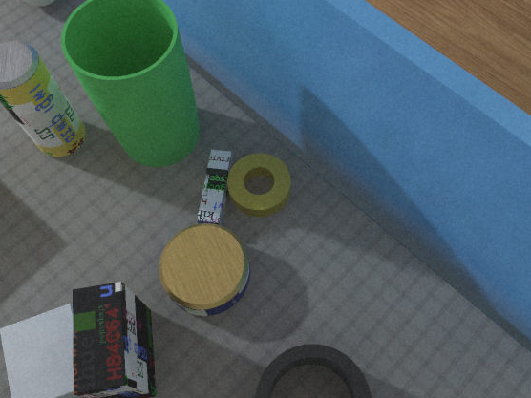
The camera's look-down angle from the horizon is 66°.
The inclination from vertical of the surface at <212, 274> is 90°.
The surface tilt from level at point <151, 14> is 90°.
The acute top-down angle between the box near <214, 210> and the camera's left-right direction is 82°.
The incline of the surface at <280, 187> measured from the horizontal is 0°.
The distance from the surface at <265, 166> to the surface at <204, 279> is 13.8 cm.
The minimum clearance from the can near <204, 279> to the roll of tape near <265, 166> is 3.1 cm.
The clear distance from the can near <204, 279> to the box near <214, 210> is 0.5 cm.
